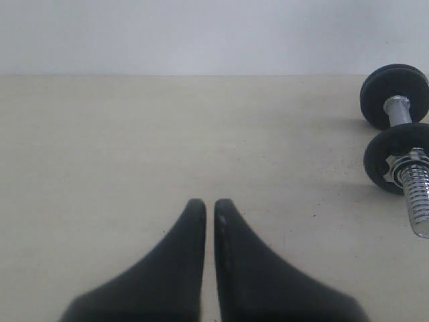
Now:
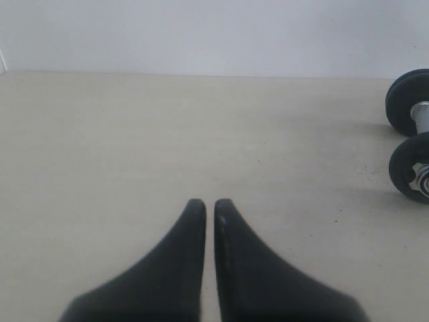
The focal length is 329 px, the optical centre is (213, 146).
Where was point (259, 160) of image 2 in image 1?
[239, 158]
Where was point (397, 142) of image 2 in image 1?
[371, 136]
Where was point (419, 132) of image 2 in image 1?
[392, 125]
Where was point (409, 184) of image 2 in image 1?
[384, 176]
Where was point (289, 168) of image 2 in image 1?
[269, 165]
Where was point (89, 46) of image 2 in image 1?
[62, 46]
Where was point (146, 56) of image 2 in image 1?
[122, 55]
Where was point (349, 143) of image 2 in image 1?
[326, 138]
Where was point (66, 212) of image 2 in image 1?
[41, 218]
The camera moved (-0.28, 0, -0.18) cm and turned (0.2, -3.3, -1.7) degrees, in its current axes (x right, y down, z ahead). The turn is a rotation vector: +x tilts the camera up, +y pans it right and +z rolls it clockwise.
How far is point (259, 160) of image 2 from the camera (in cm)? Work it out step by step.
Same point in image 1: (239, 158)
Lens distortion: small
With the camera's turn undone = (239, 158) rotated by (-0.2, 3.3, 1.7) degrees = (258, 160)
Shift in x = 258 − 259 = -1 px, too small to triangulate
Depth by eye ≈ 43.0 cm
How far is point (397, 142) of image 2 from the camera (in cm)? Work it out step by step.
Same point in image 1: (371, 136)
Lens distortion: small
With the camera's turn undone = (371, 136) rotated by (-0.2, 3.3, 1.7) degrees = (395, 142)
Shift in x = 395 − 397 = -2 px, too small to triangulate
Depth by eye ≈ 46.1 cm
